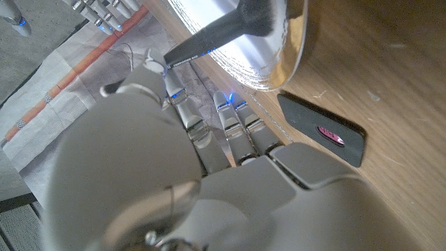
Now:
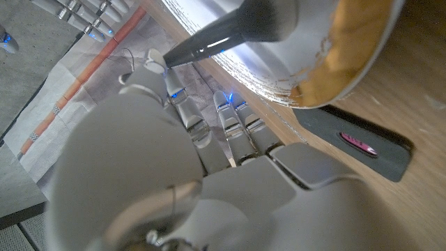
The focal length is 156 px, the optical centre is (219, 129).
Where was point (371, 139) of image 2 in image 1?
[339, 130]
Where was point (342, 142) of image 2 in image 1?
[320, 136]
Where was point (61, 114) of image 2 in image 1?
[53, 103]
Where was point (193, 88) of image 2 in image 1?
[190, 87]
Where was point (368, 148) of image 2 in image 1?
[338, 139]
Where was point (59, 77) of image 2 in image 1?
[54, 65]
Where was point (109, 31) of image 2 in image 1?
[118, 26]
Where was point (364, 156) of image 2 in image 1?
[335, 146]
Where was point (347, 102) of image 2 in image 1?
[322, 100]
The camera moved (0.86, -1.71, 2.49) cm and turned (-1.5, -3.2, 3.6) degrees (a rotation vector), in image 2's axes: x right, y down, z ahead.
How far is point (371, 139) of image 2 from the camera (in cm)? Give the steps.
Same point in image 1: (339, 130)
Lens distortion: small
Corrected for the turn = (339, 130) rotated by (1.5, 3.2, -3.6) degrees = (353, 118)
Parallax in y = 118 − 139 = -21 px
Pixels from centre = 118 − 129 = -11 px
Depth = (focal length × move down − pixels from centre × move ahead) / parallax = (156 × (-1.71) − (-11) × 2.49) / (-21) = (-266.76 − (-27.39)) / (-21) = -239.37 / (-21) = 11.4 cm
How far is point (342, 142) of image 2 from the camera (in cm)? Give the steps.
Same point in image 1: (320, 136)
Lens distortion: small
Corrected for the turn = (320, 136) rotated by (1.5, 3.2, -3.6) degrees = (333, 125)
Parallax in y = 125 − 142 = -17 px
Pixels from centre = 125 − 129 = -4 px
Depth = (focal length × move down − pixels from centre × move ahead) / parallax = (156 × (-1.71) − (-4) × 2.49) / (-17) = (-266.76 − (-9.96)) / (-17) = -256.8 / (-17) = 15.1 cm
